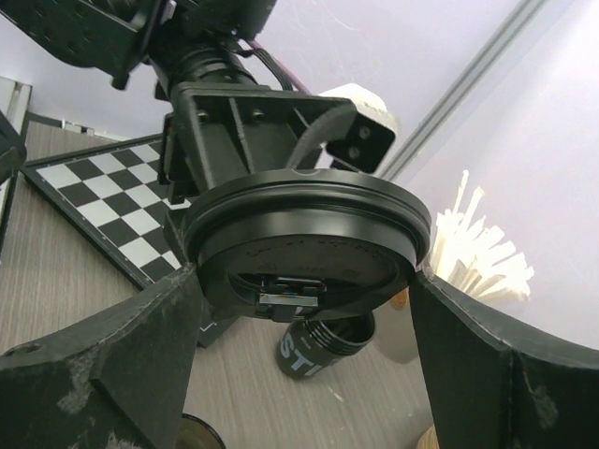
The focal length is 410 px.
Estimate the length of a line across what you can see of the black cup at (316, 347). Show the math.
Actual span ≈ 11.3 cm
Edges: (276, 353), (368, 341)
Span in pixels = √((368 − 276)² + (353 − 341)²) = 93 px
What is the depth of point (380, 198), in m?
0.12
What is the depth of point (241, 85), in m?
0.21
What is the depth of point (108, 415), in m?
0.08
